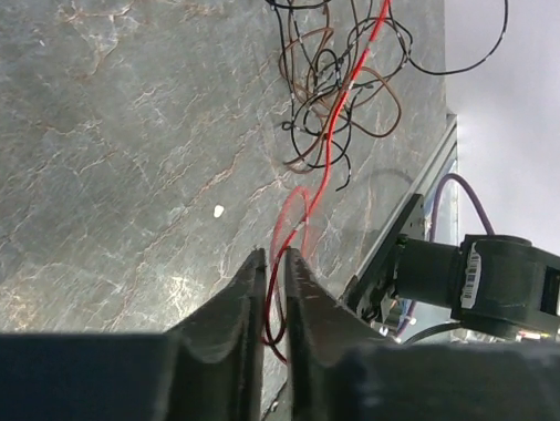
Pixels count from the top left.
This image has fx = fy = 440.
camera depth of pixel (298,167): 28.4 centimetres
depth order pixel (434,291) vs pixel (291,99) - farther: Pixel (434,291)
distance camera to pixel (553,227): 66.5 centimetres
pixel (455,186) z distance from camera: 67.5 centimetres
pixel (375,104) distance from viewpoint: 38.3 centimetres
depth to pixel (446,41): 58.6 centimetres
